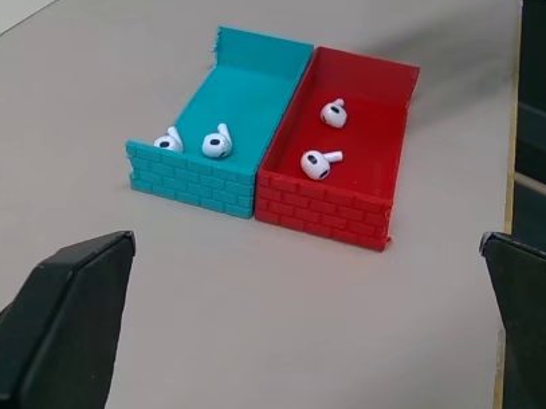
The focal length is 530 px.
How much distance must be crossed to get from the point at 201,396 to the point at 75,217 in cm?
12.2

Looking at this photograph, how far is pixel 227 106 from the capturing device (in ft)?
1.169

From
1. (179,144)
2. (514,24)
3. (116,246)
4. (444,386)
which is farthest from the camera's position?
(514,24)

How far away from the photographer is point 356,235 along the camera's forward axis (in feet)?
0.904

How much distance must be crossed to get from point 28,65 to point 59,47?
0.031 m

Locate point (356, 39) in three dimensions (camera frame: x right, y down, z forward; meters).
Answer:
(0.068, -0.136, 0.442)

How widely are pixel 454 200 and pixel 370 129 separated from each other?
0.247 ft

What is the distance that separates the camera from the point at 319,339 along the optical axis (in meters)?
0.238

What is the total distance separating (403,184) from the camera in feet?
1.051

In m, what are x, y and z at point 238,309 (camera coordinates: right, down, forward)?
(-0.017, 0.049, 0.246)

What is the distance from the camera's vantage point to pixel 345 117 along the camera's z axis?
0.346m

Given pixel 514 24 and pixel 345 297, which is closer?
pixel 345 297

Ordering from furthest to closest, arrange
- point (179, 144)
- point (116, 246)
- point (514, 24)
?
point (514, 24)
point (179, 144)
point (116, 246)

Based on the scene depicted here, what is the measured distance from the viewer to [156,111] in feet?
1.141

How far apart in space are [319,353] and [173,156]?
12.3 centimetres

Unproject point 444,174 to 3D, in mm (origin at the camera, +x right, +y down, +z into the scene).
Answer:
(106, -18, 331)

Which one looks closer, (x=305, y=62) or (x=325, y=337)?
(x=325, y=337)

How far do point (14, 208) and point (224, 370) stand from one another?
14.6 centimetres

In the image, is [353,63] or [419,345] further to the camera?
[353,63]

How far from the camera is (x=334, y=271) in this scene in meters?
0.267

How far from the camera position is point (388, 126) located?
1.177ft

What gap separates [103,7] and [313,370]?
364 mm

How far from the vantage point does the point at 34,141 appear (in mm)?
316
